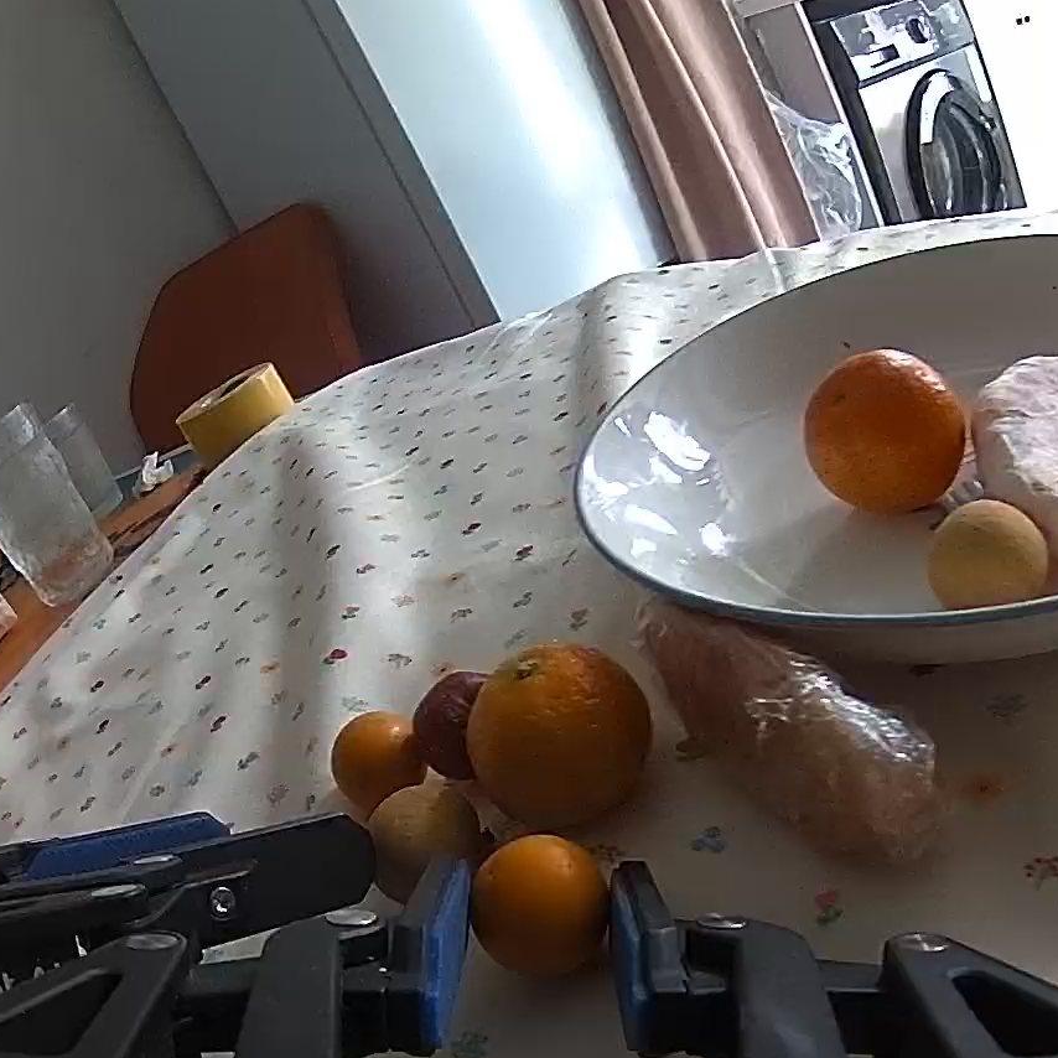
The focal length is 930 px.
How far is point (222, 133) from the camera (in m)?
1.122
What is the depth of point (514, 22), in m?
0.950
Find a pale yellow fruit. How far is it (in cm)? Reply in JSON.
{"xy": [988, 554], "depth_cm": 16.3}
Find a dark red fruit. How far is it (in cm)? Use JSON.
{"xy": [451, 724], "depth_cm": 20.7}
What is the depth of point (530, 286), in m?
1.045
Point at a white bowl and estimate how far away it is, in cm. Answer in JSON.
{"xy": [678, 436], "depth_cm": 25.9}
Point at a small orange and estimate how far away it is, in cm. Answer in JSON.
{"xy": [538, 903], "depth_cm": 12.4}
